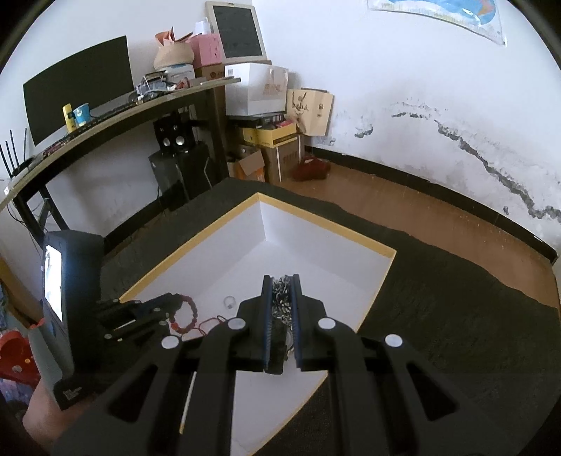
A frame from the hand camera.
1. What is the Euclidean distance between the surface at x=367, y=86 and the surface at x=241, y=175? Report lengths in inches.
40.3
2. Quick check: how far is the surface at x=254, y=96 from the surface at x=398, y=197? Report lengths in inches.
43.8
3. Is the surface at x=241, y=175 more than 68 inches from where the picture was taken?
No
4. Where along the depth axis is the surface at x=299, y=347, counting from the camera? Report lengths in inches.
2.7
